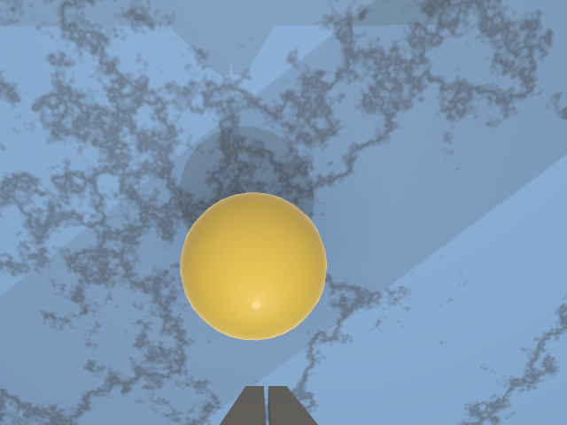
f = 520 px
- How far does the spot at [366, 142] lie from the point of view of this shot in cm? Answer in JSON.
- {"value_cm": 21.7}
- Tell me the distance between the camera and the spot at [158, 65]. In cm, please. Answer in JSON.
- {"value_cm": 19.8}
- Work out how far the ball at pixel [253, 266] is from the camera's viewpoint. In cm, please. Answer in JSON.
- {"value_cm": 17.4}
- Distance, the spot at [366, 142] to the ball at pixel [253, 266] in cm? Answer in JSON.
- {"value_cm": 7.7}
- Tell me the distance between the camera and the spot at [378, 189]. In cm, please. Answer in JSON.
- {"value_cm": 22.5}
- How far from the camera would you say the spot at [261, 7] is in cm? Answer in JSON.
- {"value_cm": 19.3}
